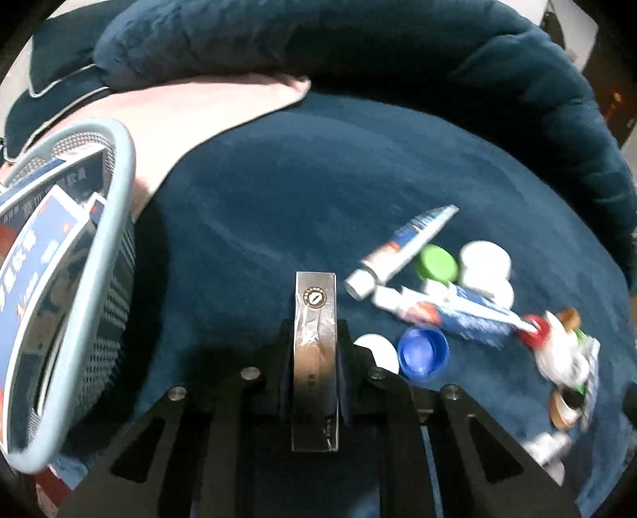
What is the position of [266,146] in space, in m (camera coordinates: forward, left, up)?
(0.219, 0.050, 0.119)

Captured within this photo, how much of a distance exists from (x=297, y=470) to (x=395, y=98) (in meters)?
0.487

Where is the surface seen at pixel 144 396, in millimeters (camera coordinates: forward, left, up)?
(100, 100, -75)

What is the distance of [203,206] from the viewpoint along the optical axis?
16.8 cm

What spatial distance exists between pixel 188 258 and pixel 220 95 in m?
0.302

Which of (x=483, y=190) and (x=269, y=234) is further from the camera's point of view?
(x=483, y=190)

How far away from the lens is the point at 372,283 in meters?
0.140

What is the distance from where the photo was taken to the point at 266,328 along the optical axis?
0.132 metres

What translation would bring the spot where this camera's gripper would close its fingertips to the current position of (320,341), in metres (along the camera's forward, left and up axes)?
(-0.031, -0.001, 0.003)

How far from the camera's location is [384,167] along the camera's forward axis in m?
0.231

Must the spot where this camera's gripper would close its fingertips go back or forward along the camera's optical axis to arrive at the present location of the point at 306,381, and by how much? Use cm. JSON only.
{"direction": "back", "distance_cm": 3.9}

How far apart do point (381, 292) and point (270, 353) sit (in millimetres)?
75

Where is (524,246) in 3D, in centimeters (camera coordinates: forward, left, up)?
(21.0, -24.1, 2.3)

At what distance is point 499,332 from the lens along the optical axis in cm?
12.5

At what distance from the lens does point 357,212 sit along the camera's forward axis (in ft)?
0.614

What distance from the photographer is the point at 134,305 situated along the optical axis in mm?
124

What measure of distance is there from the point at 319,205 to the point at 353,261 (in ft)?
0.178

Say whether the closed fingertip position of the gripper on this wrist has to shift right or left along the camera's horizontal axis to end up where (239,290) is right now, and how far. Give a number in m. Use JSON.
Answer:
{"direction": "left", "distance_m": 0.046}

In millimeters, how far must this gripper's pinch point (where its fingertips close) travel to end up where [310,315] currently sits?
28

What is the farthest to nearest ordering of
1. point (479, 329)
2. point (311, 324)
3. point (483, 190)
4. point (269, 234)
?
point (483, 190)
point (269, 234)
point (479, 329)
point (311, 324)

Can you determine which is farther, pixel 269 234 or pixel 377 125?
pixel 377 125

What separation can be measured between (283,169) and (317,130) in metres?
0.096

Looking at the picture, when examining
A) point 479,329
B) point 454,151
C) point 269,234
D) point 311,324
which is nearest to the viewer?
point 311,324

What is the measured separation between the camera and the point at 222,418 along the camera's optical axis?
54mm

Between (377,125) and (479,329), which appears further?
(377,125)

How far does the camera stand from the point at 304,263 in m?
0.155

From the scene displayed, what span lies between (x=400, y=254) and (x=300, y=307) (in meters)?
0.076
